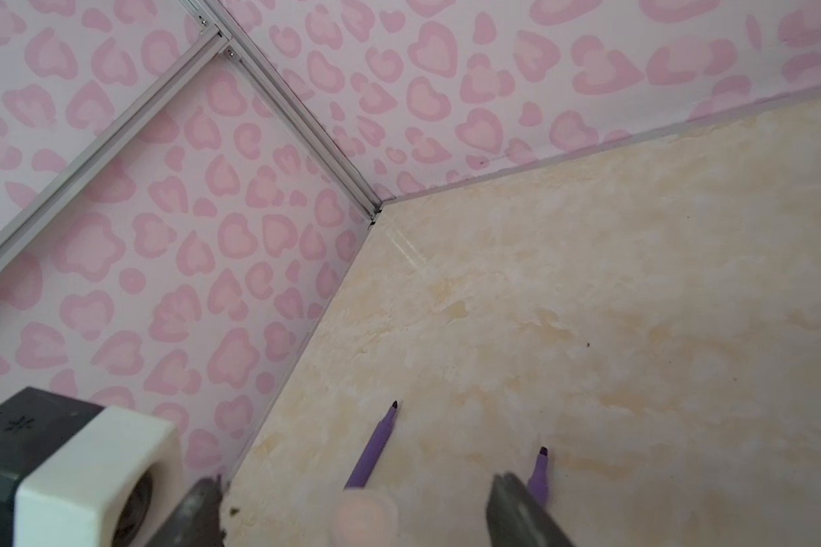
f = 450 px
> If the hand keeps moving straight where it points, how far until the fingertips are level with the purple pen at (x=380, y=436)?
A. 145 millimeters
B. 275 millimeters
B.
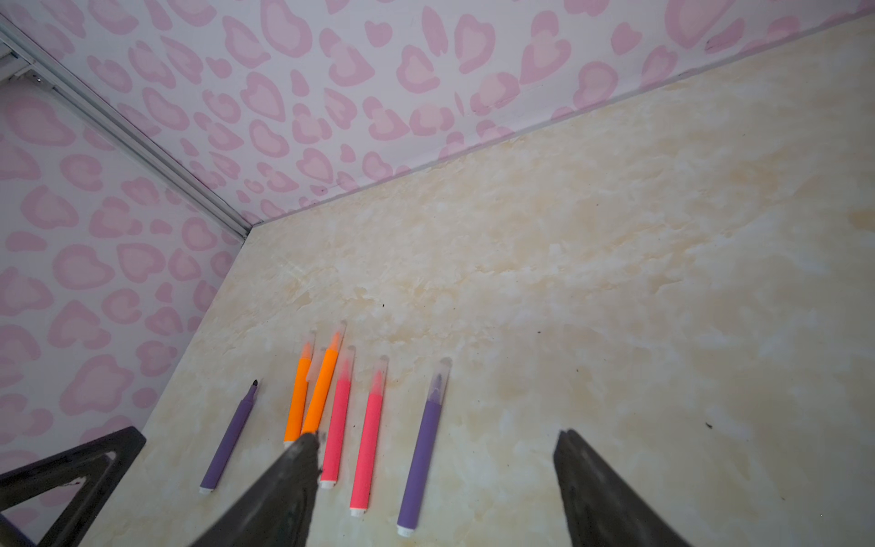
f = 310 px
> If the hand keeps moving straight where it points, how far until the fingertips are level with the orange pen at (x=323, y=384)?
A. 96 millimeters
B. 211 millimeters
B.
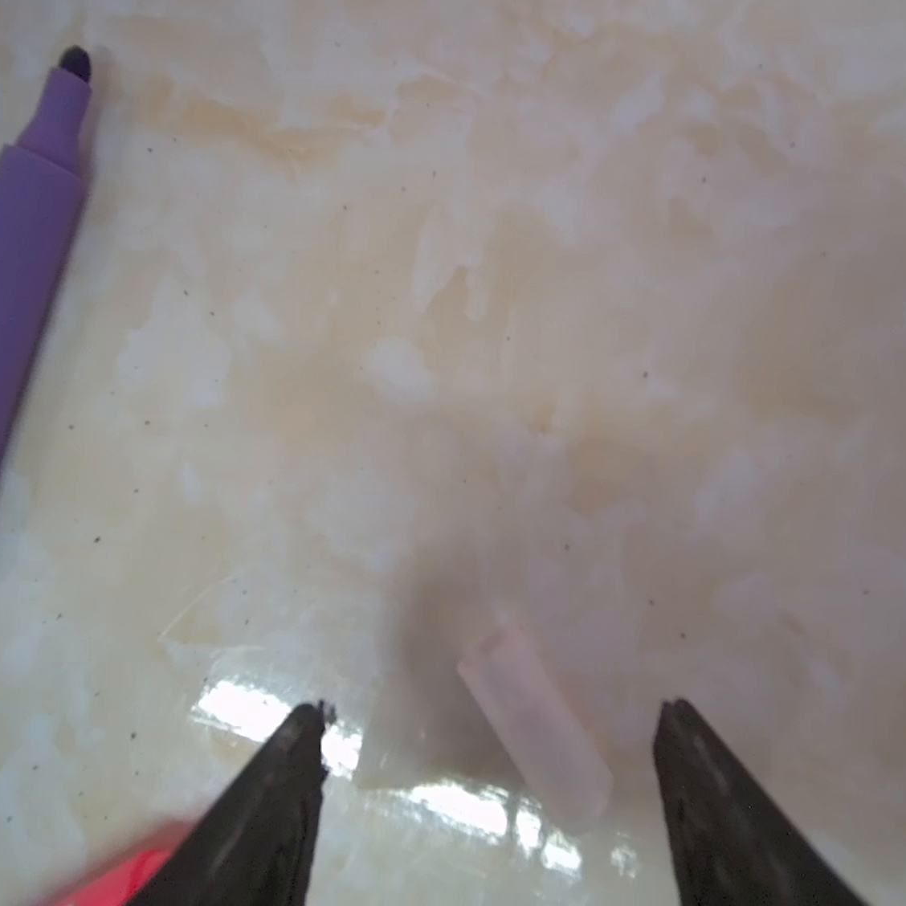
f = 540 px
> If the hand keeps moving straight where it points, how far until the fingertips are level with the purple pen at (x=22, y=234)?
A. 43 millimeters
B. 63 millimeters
B.
